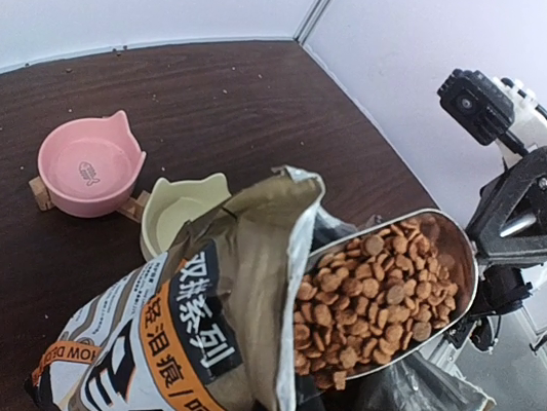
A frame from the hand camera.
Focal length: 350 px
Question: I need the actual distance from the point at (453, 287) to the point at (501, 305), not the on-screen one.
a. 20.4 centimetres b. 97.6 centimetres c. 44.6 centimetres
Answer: c. 44.6 centimetres

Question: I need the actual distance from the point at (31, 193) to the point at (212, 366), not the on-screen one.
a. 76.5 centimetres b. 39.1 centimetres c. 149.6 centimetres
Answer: b. 39.1 centimetres

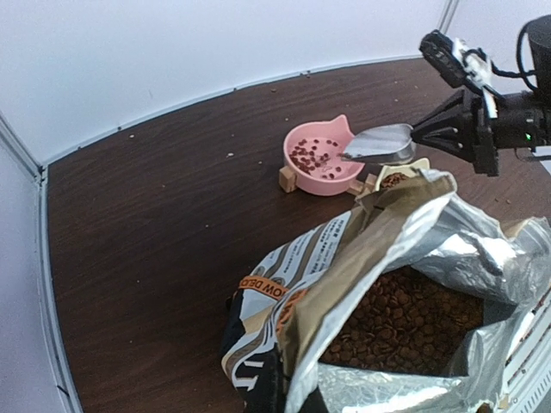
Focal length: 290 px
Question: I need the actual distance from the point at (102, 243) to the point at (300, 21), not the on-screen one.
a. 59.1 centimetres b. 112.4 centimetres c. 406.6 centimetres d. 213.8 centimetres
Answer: a. 59.1 centimetres

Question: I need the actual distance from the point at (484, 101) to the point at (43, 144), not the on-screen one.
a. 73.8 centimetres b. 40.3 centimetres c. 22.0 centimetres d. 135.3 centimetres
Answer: a. 73.8 centimetres

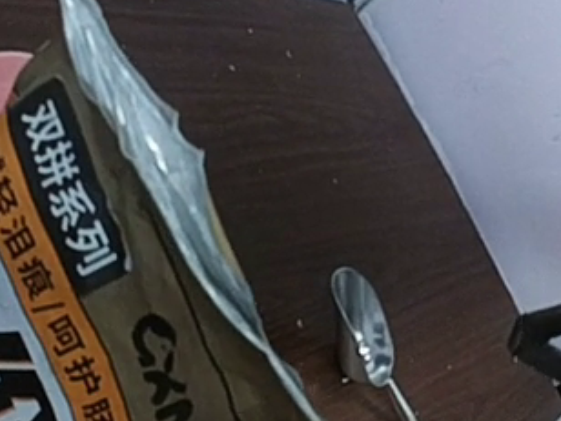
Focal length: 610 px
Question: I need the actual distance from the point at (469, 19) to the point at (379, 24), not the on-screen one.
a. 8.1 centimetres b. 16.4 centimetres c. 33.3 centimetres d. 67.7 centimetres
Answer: b. 16.4 centimetres

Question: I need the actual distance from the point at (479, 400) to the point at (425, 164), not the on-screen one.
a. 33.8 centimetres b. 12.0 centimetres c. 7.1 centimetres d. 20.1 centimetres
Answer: a. 33.8 centimetres

